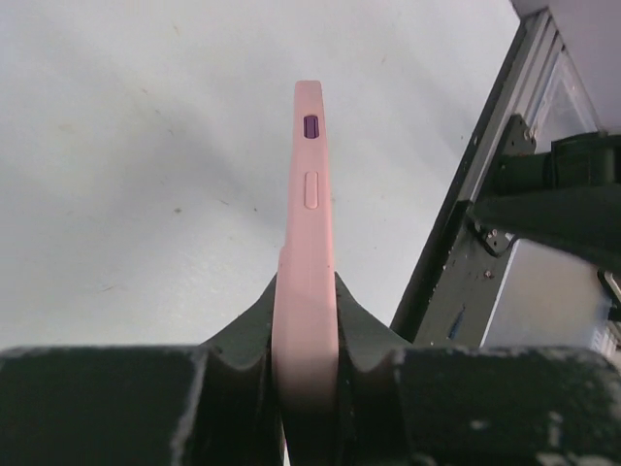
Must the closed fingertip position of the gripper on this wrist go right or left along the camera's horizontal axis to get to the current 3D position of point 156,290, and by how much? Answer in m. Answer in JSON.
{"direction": "left", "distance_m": 0.109}

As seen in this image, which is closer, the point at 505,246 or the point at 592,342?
the point at 505,246

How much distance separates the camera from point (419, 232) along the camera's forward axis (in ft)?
1.401

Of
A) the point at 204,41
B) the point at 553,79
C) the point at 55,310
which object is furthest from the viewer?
the point at 553,79

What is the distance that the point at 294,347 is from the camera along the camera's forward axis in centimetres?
7.0

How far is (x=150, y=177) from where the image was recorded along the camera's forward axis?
0.263 m

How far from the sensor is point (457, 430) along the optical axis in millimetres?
30

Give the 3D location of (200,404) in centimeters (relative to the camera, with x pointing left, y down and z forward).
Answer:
(1.1, 1.6, 3.6)

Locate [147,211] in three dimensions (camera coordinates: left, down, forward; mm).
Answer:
(115, -17, 262)

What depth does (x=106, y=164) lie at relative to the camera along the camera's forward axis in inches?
9.73

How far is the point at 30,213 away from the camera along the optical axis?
0.224 metres

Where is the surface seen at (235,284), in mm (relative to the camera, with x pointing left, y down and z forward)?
(62, 39, 299)

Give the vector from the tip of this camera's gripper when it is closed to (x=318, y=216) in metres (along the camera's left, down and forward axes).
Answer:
(-0.003, -0.022, -0.060)

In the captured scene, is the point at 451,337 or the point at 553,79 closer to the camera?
the point at 451,337

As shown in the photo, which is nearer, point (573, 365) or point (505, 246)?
point (573, 365)

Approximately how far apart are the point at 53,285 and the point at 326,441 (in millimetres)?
225

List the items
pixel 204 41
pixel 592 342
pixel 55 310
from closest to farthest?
pixel 55 310, pixel 204 41, pixel 592 342

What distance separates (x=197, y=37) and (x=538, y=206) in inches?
10.23

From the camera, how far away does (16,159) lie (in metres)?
0.220

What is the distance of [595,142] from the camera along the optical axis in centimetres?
39.7

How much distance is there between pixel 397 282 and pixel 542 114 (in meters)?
0.412

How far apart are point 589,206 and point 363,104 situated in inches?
10.50

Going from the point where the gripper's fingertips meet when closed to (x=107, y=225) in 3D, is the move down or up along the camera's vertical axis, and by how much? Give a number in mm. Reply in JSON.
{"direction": "up", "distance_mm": 24}

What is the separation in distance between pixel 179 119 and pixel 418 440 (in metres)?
0.284

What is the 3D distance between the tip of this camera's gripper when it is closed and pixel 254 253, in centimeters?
16.6

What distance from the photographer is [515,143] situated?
52.9 centimetres
